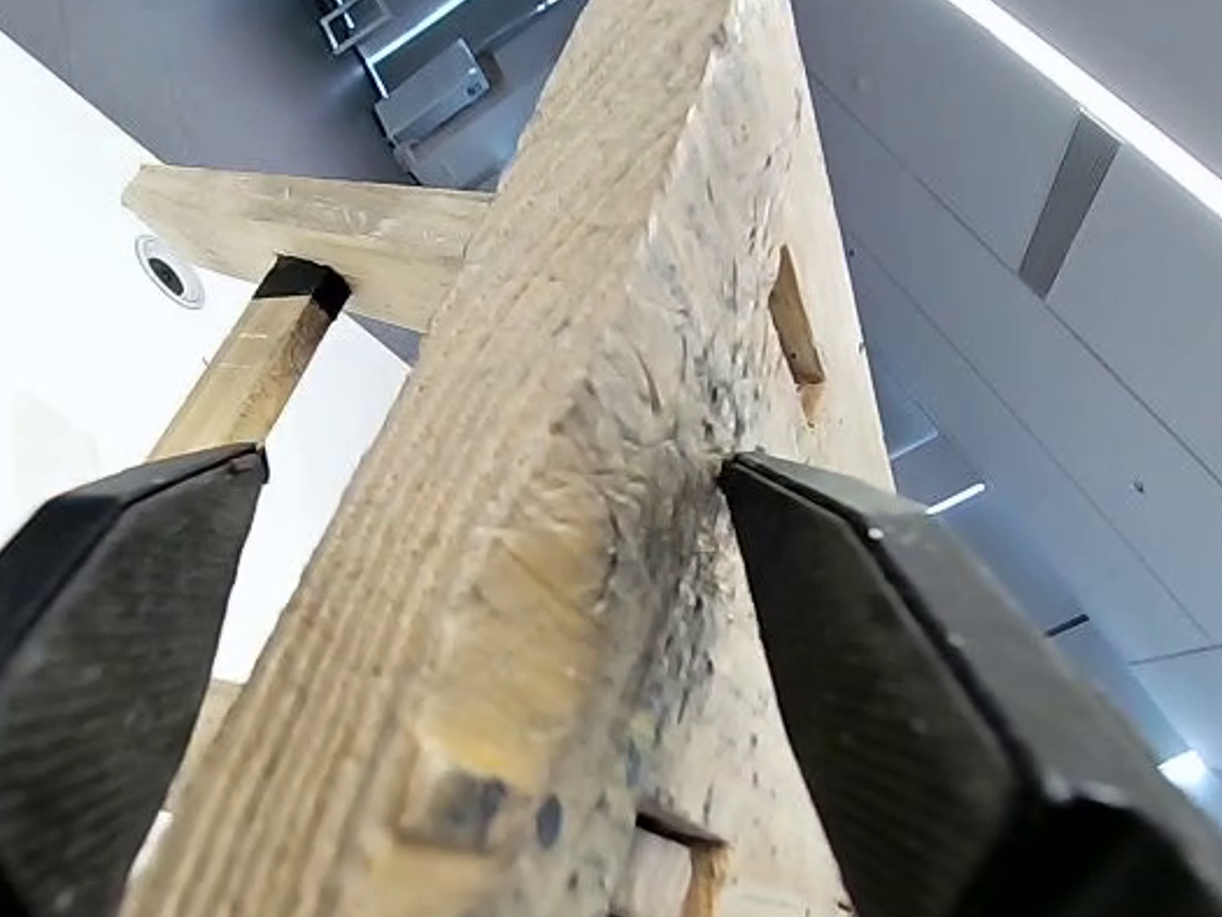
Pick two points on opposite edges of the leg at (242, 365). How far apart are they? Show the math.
True size ≈ 1.9 cm
Endpoints: (217, 349), (289, 396)
Size in the image = √((289 − 217)² + (396 − 349)²) = 86 px
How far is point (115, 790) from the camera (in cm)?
6.7
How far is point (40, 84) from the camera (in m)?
0.426
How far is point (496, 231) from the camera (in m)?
0.096
